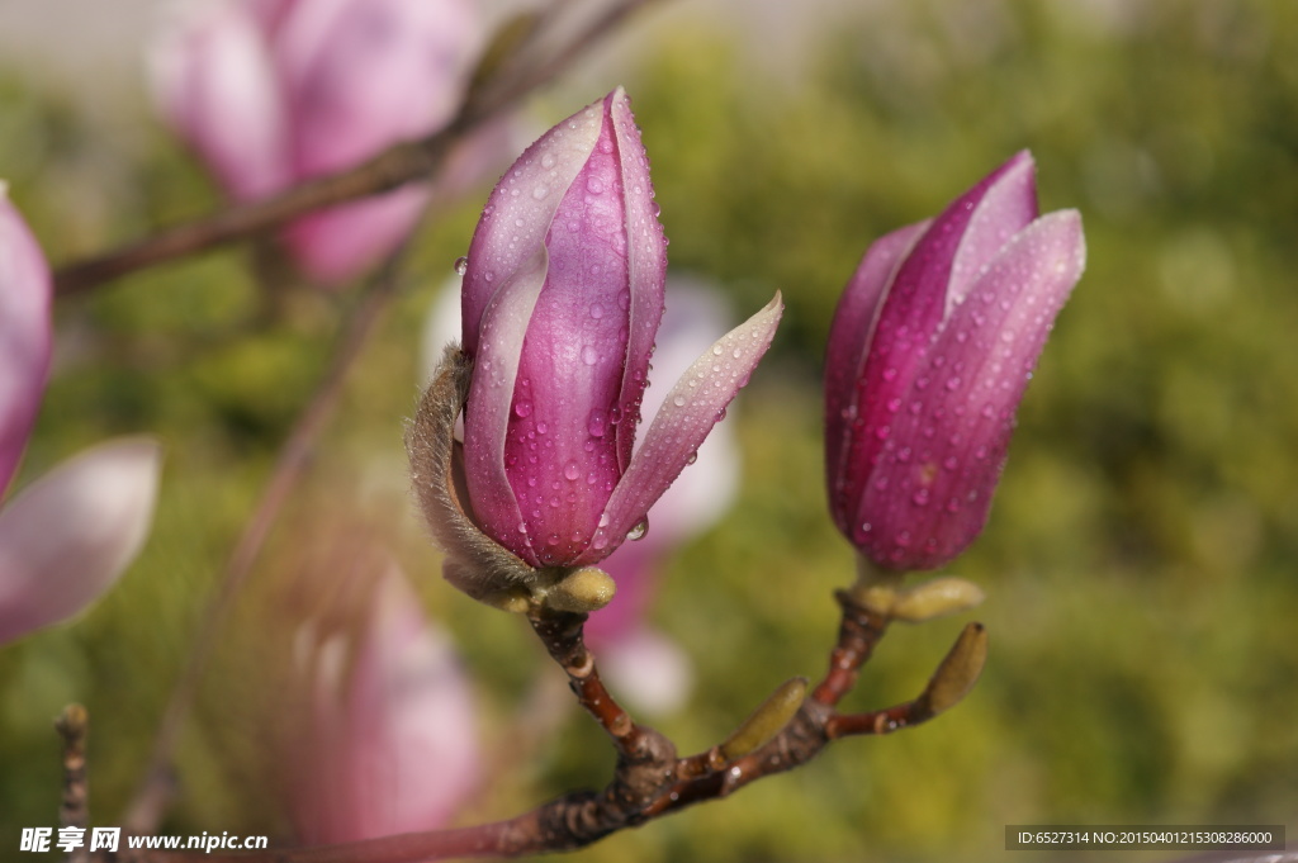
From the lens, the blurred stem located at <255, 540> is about 44.6 centimetres away.
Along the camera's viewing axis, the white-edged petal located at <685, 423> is 29.1 centimetres out.
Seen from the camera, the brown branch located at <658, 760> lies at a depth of 32.0 centimetres.
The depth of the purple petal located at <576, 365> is 28.9 centimetres.
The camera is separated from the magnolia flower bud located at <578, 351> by 28.9 centimetres.
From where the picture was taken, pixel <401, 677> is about 46.5 centimetres away.
